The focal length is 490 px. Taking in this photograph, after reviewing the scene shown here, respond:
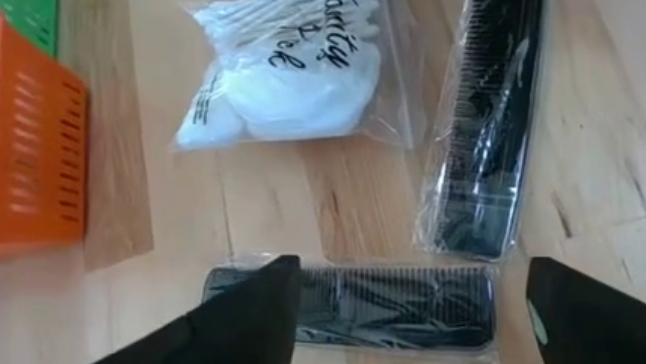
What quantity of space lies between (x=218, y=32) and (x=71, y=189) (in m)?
0.114

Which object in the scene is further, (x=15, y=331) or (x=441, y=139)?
(x=15, y=331)

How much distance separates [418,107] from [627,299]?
0.133m

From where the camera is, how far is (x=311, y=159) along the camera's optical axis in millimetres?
218

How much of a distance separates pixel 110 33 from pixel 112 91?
1.45 inches

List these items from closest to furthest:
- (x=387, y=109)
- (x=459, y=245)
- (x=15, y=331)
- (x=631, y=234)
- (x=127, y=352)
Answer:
1. (x=127, y=352)
2. (x=631, y=234)
3. (x=459, y=245)
4. (x=387, y=109)
5. (x=15, y=331)

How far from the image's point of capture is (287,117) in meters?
0.200

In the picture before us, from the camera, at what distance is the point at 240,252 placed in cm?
22.4

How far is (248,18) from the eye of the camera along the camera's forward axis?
0.217 metres

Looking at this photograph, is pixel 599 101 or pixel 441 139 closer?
pixel 599 101

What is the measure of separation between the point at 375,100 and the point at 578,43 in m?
0.083

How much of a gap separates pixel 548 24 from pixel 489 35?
0.074 feet

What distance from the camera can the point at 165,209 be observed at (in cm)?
24.8

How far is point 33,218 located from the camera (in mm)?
234

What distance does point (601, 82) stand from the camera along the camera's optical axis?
0.562ft

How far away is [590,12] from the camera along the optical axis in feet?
0.584

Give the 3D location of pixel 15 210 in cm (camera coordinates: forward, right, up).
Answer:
(22.5, -13.3, -1.3)

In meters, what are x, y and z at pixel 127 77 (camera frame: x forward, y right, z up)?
(0.279, -0.106, 0.057)

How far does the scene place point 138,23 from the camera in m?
0.285

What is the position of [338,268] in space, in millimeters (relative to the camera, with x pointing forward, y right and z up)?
(201, 7, -35)

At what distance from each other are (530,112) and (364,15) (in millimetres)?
77

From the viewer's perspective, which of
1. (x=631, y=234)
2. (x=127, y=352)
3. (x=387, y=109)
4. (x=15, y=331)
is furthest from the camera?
(x=15, y=331)

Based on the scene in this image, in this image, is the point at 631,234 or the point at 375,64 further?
the point at 375,64
